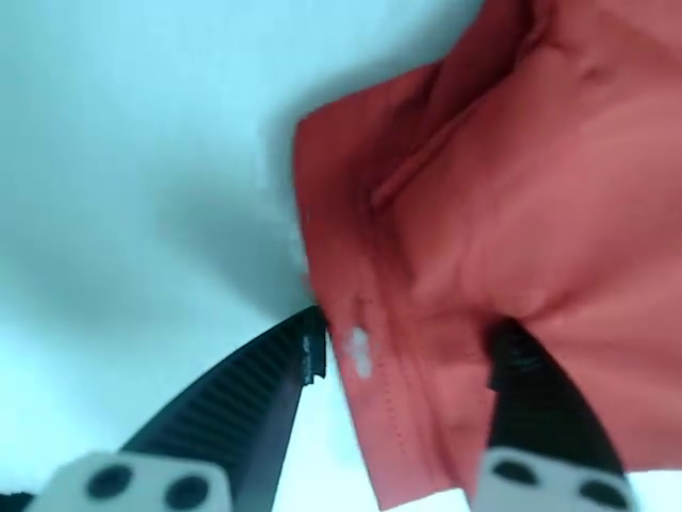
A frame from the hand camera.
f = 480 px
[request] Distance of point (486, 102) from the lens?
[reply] 9.8 cm
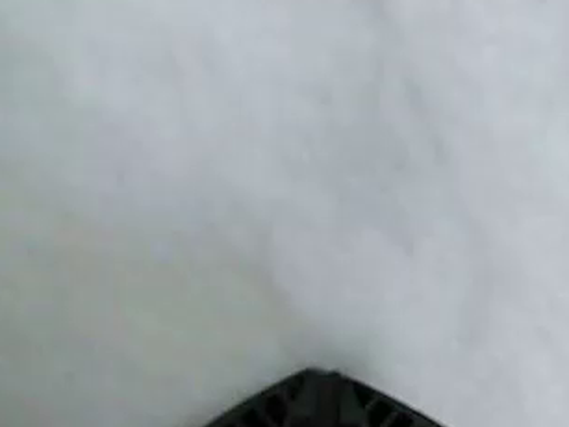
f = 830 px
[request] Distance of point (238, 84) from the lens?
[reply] 11.7 cm
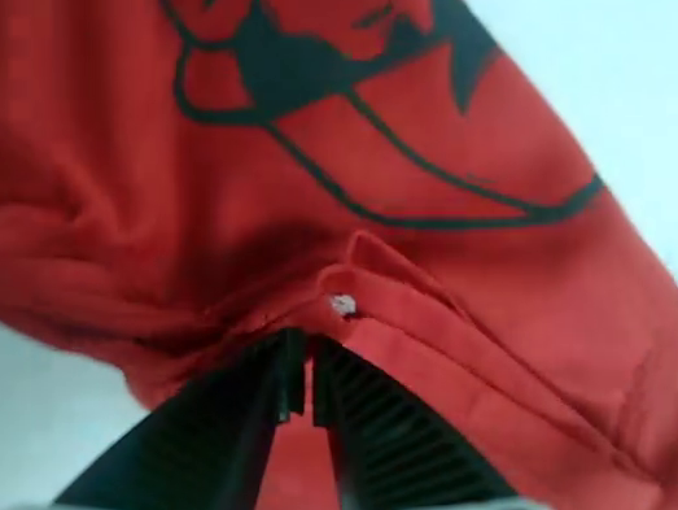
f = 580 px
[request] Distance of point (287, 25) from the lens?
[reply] 14.8 cm
